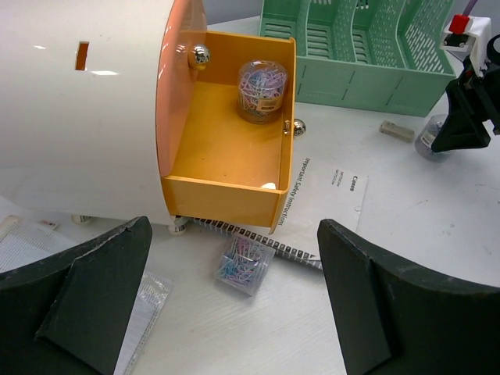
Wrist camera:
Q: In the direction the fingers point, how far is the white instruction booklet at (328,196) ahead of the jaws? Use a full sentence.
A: The forward distance from the fingertips along the gripper's axis to the white instruction booklet at (328,196) is 0.194 m.
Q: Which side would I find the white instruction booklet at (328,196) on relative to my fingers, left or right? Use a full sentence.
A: With respect to the fingers, the white instruction booklet at (328,196) is located on the right.
